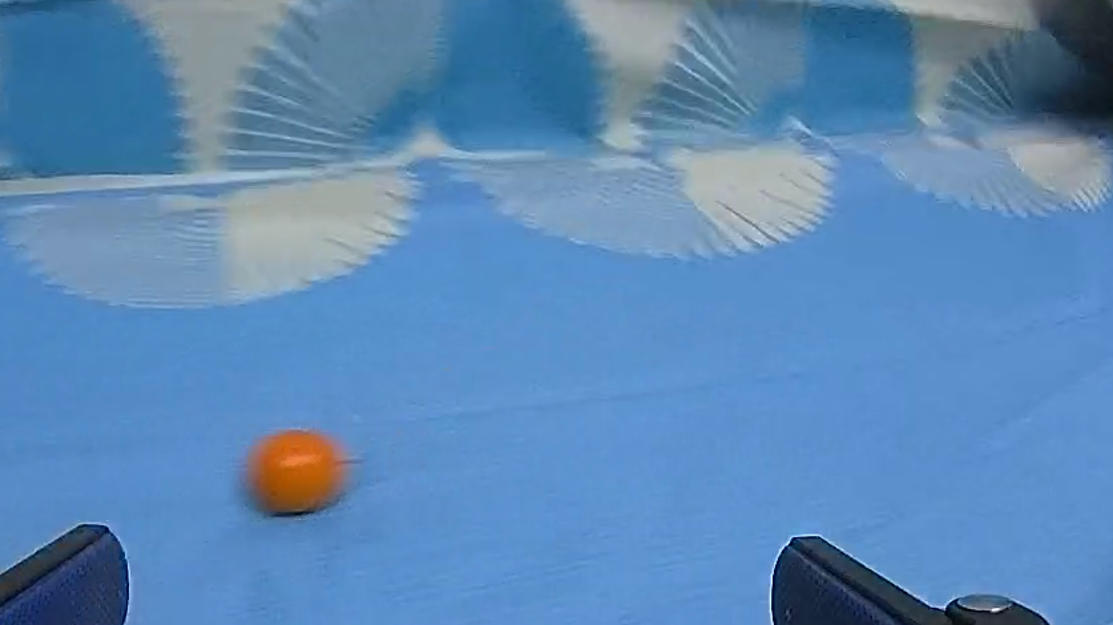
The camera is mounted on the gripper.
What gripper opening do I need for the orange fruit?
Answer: 4.3 centimeters.
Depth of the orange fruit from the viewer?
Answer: 39.7 centimeters.
